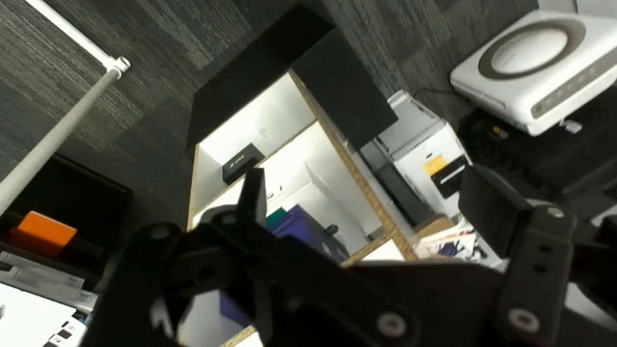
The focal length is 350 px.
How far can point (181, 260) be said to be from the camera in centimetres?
9.6

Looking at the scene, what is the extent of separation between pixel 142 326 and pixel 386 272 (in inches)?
2.27

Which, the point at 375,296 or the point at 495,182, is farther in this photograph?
the point at 495,182

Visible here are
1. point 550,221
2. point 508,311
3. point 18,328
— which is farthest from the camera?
point 18,328

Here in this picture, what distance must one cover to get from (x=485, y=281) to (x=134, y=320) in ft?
0.266

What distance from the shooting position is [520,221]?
11.7 cm

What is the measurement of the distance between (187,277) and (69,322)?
3.391ft

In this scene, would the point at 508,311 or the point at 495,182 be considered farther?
the point at 495,182

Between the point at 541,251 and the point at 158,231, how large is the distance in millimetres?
104

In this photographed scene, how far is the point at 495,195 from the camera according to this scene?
0.130 meters

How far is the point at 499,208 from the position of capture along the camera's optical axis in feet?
0.419

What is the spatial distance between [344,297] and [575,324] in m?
0.050

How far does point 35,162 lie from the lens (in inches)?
29.69

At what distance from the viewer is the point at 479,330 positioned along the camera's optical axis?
2.92 inches

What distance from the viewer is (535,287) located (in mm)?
77

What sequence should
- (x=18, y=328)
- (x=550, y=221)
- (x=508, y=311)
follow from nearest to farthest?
(x=508, y=311) → (x=550, y=221) → (x=18, y=328)

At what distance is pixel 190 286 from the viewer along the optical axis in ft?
0.323

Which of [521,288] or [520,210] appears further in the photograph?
[520,210]

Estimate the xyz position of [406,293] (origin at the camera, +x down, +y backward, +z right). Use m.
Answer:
(0.028, -0.084, 0.023)

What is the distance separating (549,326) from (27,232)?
124.3cm

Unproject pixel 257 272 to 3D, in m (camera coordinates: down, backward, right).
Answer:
(0.025, -0.091, -0.013)

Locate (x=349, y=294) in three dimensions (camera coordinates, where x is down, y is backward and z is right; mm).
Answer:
(25, -75, 9)

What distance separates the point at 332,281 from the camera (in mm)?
79
